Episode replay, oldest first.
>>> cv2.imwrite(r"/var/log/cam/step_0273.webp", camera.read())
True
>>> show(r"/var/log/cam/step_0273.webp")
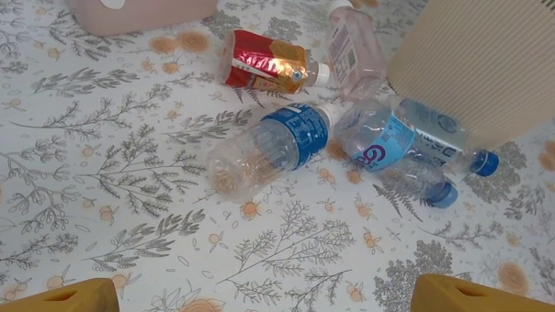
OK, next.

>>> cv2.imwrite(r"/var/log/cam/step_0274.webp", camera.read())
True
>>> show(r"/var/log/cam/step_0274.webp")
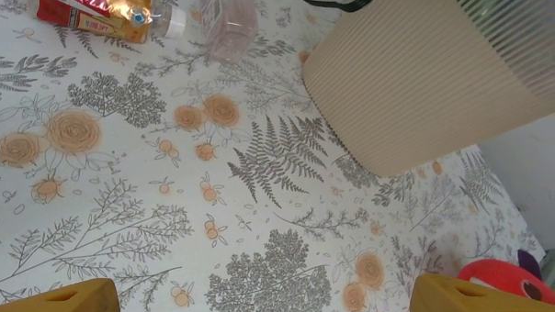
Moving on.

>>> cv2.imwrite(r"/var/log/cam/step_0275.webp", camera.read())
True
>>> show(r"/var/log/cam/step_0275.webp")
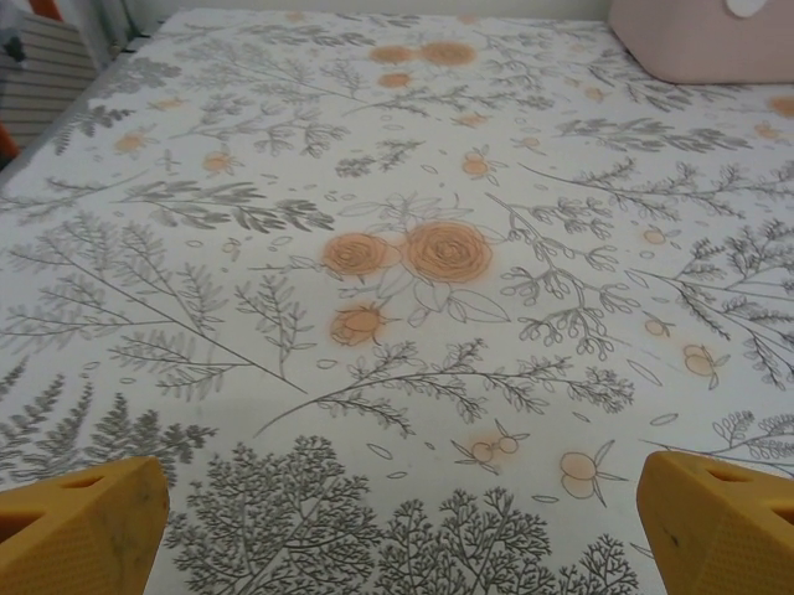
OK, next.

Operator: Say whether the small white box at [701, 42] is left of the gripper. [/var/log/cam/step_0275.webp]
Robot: no
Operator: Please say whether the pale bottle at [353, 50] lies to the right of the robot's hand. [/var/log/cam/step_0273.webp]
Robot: yes
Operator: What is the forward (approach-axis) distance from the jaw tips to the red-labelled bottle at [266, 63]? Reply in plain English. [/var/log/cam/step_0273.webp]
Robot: The gripper's remaining advance to be level with the red-labelled bottle at [266, 63] is 34.7 cm.
